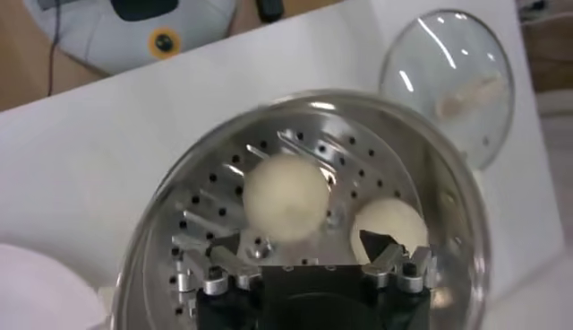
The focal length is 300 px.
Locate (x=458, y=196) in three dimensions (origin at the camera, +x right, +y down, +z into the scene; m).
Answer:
(0.152, 0.024, 0.262)

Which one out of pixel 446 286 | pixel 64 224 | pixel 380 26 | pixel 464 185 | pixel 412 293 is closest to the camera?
pixel 412 293

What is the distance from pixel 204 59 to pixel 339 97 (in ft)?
0.820

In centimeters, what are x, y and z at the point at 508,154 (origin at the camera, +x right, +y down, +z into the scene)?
(42.0, -3.0, 55.7)

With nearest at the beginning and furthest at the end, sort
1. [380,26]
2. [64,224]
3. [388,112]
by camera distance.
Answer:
[388,112] < [64,224] < [380,26]

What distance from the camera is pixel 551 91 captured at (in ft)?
3.585

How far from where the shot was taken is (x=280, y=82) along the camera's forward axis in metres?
0.421

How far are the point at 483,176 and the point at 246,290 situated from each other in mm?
550

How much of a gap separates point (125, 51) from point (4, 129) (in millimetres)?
576

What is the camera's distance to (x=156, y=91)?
0.369 meters

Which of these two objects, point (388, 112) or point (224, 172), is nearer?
point (388, 112)

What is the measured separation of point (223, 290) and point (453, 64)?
54.0 centimetres

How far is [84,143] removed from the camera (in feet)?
1.141

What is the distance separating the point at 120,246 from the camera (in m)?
0.367

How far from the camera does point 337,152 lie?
0.287 m

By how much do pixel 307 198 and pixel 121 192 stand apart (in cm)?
25.7

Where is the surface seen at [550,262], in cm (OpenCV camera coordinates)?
(54.1, 19.0, 60.5)

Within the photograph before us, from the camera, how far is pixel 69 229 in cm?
34.8

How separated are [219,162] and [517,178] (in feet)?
1.952

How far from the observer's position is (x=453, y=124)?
0.513m

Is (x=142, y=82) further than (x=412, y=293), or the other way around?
(x=142, y=82)

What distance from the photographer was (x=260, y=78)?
16.15 inches

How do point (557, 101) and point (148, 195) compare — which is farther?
point (557, 101)
